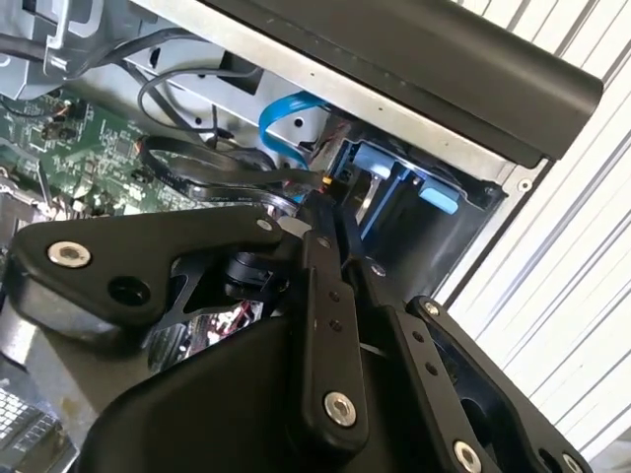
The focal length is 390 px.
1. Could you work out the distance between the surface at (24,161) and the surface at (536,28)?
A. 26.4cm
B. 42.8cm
B
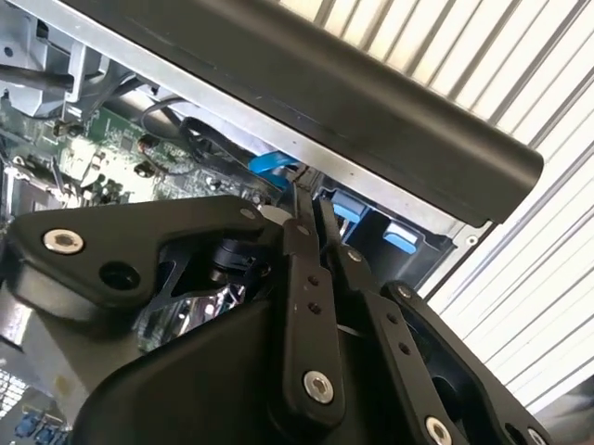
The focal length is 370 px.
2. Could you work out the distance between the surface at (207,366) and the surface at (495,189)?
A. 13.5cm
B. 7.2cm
A
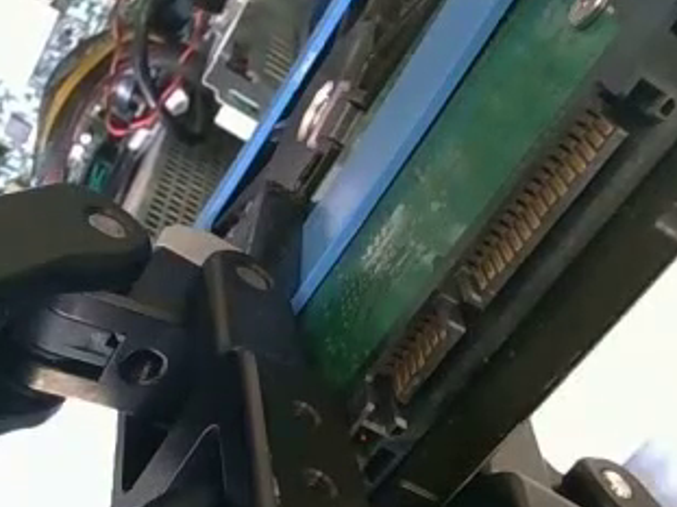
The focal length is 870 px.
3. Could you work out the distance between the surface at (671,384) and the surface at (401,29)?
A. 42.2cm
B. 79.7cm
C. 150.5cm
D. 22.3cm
A
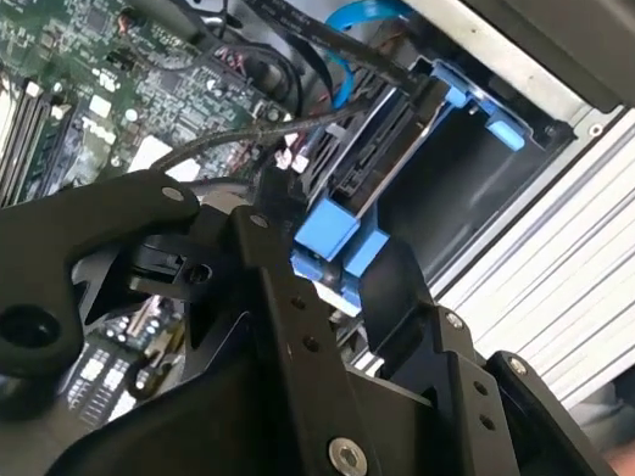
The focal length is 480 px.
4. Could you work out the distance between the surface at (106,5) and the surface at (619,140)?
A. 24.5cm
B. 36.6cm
B
